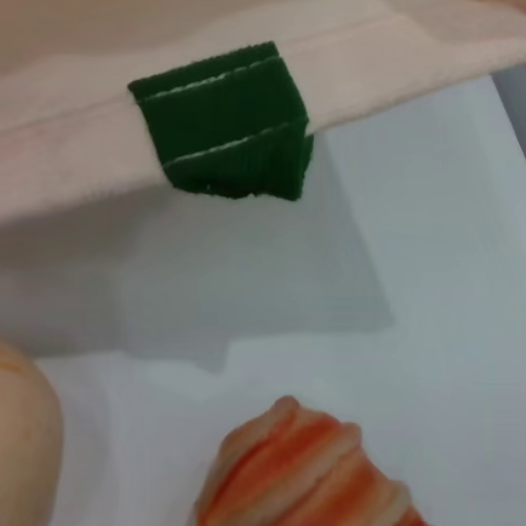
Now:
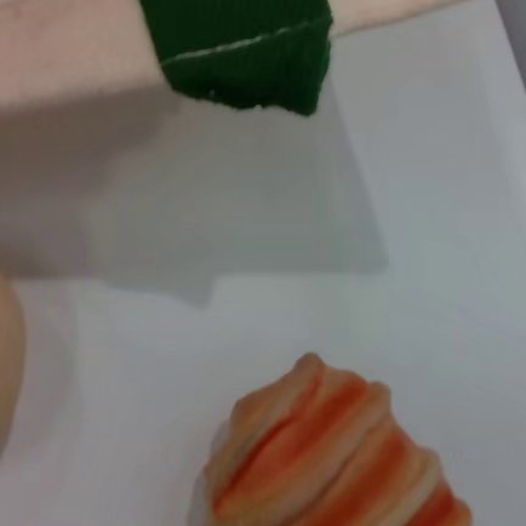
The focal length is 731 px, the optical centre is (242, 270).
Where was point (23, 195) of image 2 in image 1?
[54, 278]
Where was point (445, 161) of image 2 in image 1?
[445, 219]
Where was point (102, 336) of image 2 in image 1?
[129, 403]
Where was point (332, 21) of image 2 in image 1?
[308, 120]
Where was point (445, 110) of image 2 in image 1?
[442, 172]
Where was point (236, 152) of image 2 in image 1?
[246, 225]
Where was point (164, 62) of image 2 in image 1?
[165, 164]
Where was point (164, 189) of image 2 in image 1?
[181, 264]
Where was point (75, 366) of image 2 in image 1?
[106, 432]
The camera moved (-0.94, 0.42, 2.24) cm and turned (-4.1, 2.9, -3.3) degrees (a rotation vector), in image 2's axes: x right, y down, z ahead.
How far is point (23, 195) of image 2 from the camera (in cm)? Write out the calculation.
In image 1: (54, 278)
Lens distortion: small
Corrected for the turn = (54, 278) rotated by (4.1, -2.9, 3.3) degrees = (15, 213)
Shift in y = 213 - 195 = 18 px
Pixels from centre = 213 - 270 = -57 px
Depth = (focal length · move down - pixels from centre · move ahead) / shift = (731 · 0.42 - (-57) · 2.24) / 18 = (307.02 - (-127.68)) / 18 = 434.7 / 18 = 24.1 cm
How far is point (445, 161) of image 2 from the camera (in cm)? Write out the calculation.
In image 1: (445, 219)
Lens distortion: small
Corrected for the turn = (445, 219) rotated by (4.1, -2.9, 3.3) degrees = (411, 178)
Shift in x = 411 - 445 = -34 px
Pixels from centre = 411 - 242 = 169 px
Depth = (focal length · move right - pixels from centre · move ahead) / shift = (731 · (-0.94) - 169 · 2.24) / (-34) = (-687.14 - 378.56) / (-34) = -1065.7 / (-34) = 31.3 cm
